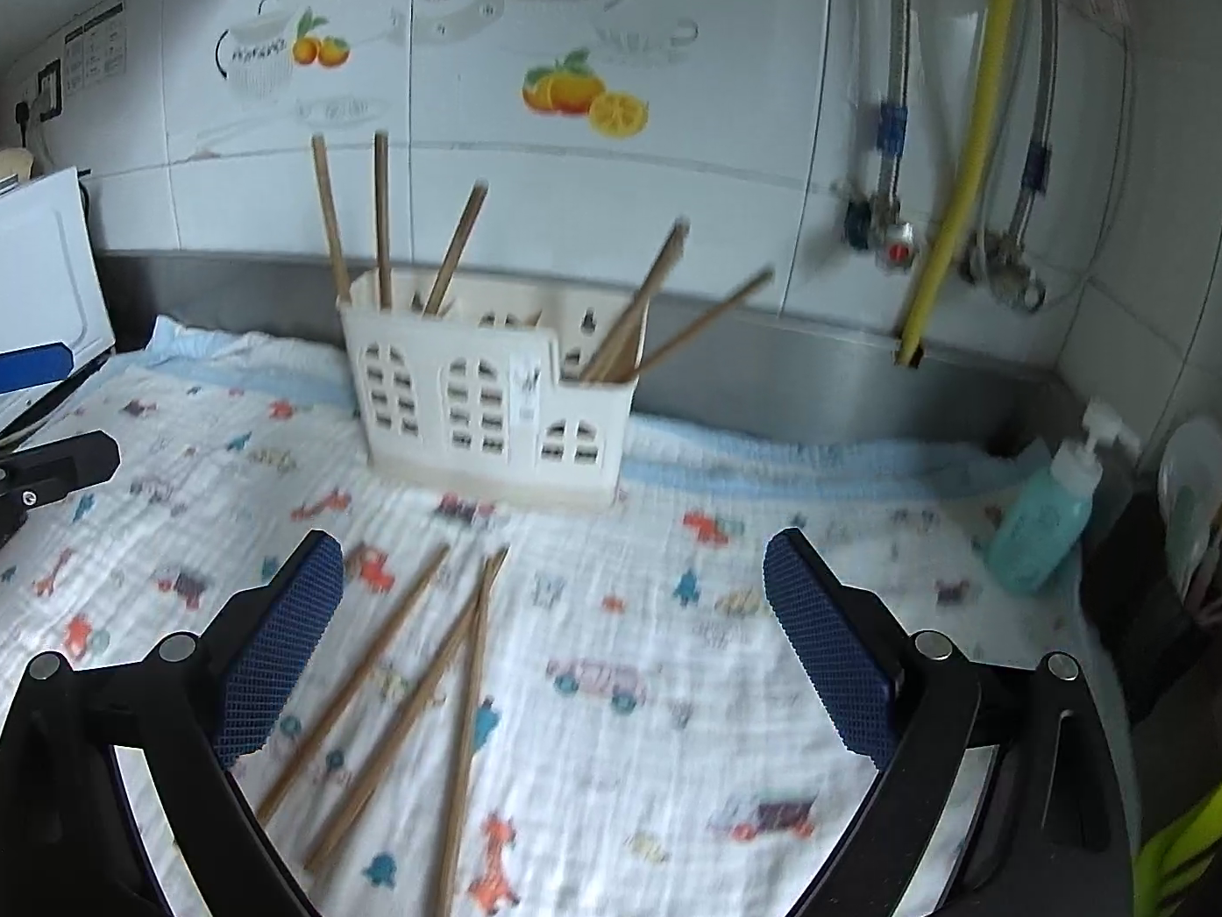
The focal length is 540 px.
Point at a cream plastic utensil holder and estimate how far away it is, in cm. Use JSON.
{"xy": [475, 404], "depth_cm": 33.9}
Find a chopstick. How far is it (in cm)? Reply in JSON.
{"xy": [398, 618], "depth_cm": 28.7}
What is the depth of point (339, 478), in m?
0.391
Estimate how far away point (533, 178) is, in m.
0.418
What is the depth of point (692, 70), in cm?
34.6
